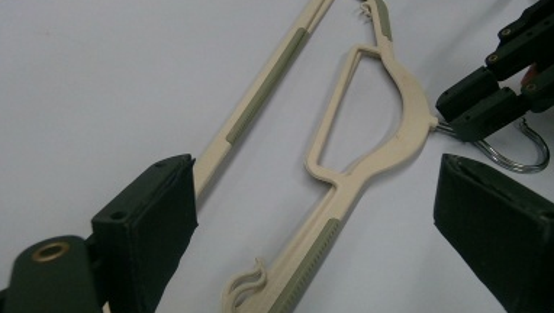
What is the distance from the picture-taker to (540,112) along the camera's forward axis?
180mm

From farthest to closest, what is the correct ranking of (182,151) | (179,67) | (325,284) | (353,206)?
1. (179,67)
2. (182,151)
3. (353,206)
4. (325,284)

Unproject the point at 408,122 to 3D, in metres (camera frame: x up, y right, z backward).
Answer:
(0.024, 0.093, -0.220)

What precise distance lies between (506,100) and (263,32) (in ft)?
0.676

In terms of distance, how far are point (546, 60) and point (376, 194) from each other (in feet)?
0.477

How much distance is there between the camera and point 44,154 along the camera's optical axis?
195 millimetres

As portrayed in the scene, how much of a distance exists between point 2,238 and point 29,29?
213 mm

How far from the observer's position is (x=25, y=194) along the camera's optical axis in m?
0.177

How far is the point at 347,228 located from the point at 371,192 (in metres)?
0.030

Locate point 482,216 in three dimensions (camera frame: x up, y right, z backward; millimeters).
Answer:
(-15, 50, -75)

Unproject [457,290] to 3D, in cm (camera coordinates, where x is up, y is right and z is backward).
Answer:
(-6.6, 8.9, -15.3)

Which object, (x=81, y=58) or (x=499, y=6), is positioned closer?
(x=81, y=58)

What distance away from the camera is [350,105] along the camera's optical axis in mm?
237

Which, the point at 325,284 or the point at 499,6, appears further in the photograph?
the point at 499,6

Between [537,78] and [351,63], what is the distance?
12.9cm

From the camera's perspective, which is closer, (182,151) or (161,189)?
(161,189)

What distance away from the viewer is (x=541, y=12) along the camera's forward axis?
0.200 m

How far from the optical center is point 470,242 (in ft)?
0.263

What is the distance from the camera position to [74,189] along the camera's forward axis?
18.0 centimetres

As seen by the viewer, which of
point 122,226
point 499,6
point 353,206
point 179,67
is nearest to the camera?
point 122,226

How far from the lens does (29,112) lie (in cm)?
21.8

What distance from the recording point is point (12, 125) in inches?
8.25

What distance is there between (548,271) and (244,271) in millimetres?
120
